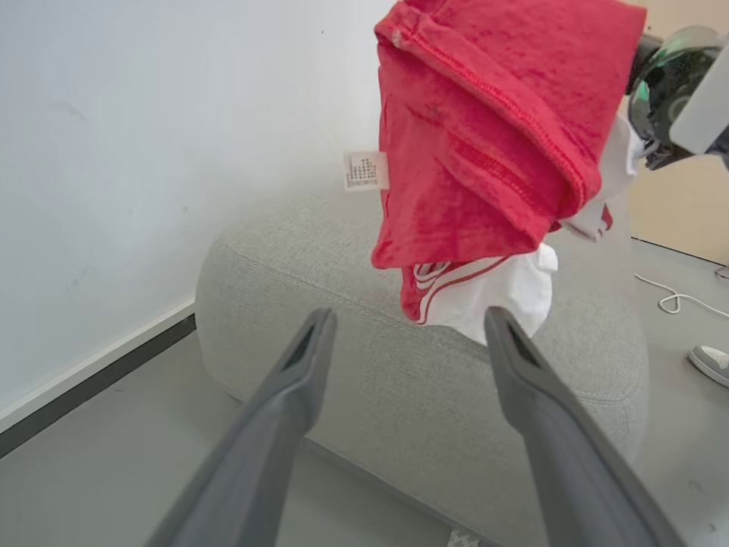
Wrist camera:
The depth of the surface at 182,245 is 703 millimeters.
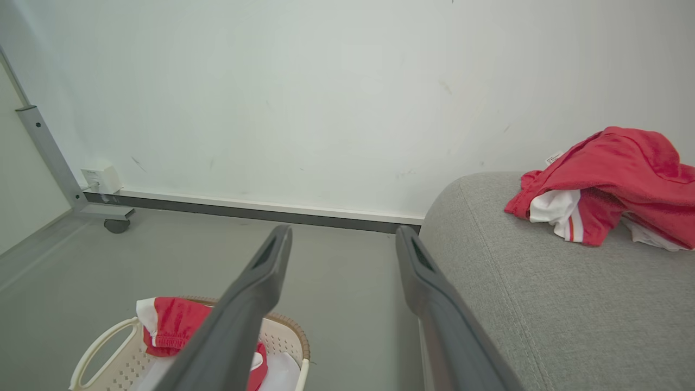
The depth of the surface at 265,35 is 577 millimeters.
